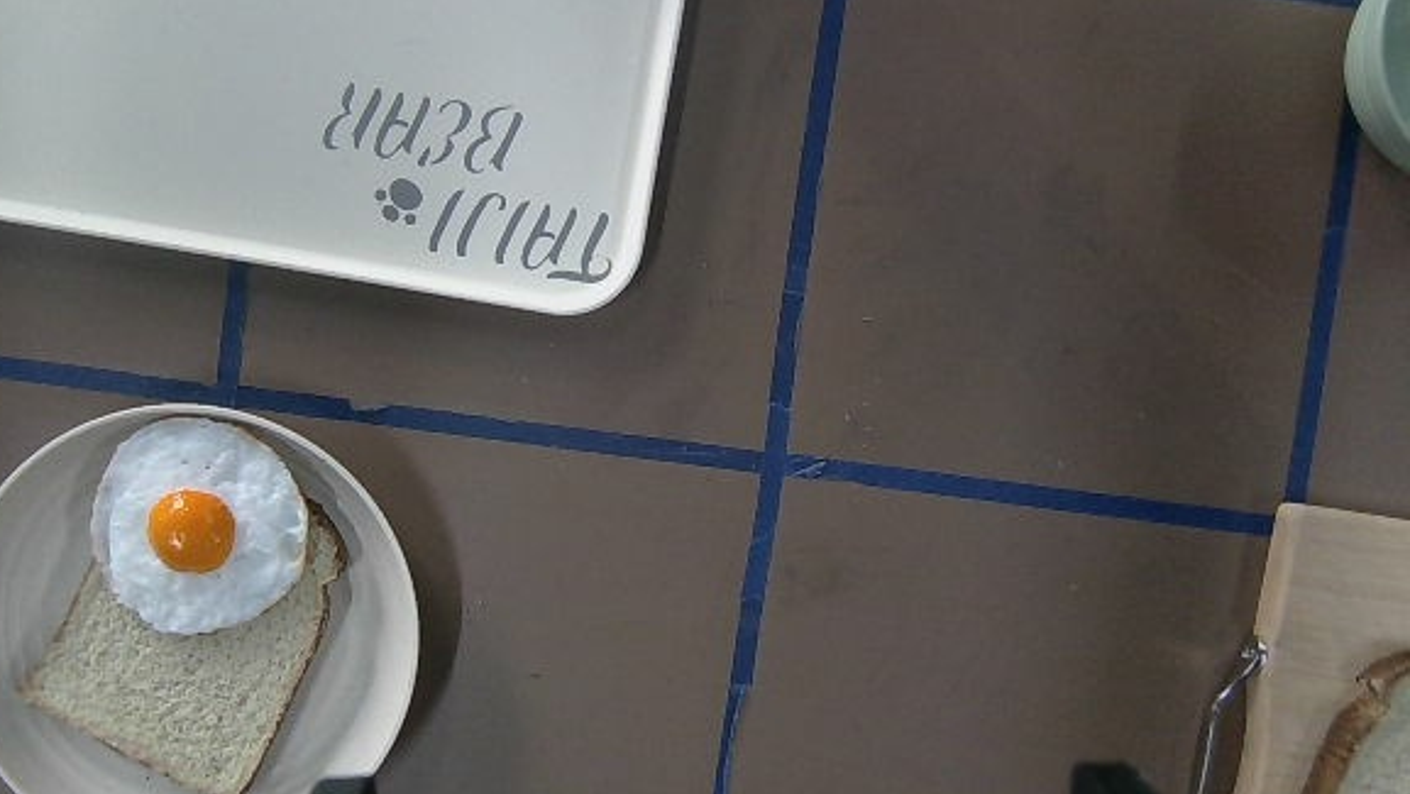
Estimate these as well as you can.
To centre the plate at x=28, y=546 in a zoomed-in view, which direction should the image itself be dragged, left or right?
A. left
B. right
B
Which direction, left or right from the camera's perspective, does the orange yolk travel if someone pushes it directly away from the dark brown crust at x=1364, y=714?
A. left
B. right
A
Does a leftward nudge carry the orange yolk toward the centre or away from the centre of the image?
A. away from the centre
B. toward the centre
A
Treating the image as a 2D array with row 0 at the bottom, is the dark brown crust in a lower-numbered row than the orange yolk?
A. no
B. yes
B
